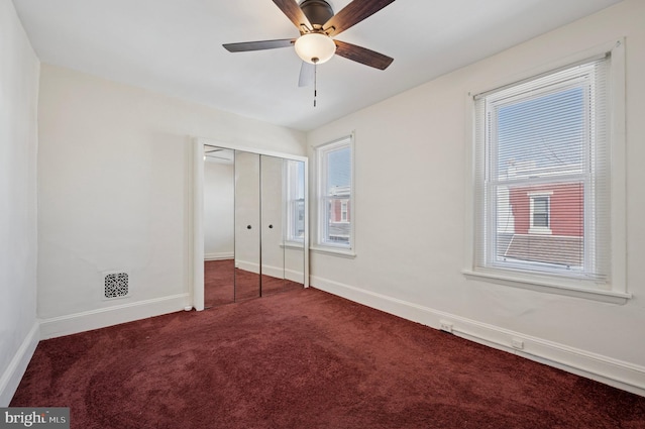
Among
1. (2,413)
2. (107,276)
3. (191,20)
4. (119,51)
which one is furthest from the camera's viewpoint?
(107,276)

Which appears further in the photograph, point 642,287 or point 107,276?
point 107,276

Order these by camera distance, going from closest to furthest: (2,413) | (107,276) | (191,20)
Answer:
(2,413) → (191,20) → (107,276)

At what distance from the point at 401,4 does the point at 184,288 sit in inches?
139

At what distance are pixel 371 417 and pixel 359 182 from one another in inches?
104

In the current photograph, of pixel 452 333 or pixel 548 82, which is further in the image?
pixel 452 333

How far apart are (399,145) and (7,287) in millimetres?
3470

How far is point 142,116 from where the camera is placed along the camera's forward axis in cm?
309

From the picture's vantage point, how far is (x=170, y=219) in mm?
3255

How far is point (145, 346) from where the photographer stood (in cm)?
244

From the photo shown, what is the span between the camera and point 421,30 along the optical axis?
2.11 metres

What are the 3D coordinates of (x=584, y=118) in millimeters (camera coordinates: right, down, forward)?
(1914, -698, 2010)

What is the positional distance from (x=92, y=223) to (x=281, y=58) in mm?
2478

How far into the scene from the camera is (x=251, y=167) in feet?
12.4

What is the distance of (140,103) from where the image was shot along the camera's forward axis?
308 centimetres

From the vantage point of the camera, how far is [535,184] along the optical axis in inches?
88.4

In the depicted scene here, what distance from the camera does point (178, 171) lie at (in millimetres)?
3327

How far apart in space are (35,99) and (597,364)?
496 centimetres

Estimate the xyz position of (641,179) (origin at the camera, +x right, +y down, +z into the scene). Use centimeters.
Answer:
(203, -22, 175)

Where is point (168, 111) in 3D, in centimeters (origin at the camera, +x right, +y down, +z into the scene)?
(-182, -121, 326)

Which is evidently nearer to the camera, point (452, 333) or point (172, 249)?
point (452, 333)

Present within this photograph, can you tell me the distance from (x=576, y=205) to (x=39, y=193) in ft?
14.8

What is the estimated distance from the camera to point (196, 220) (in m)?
3.32
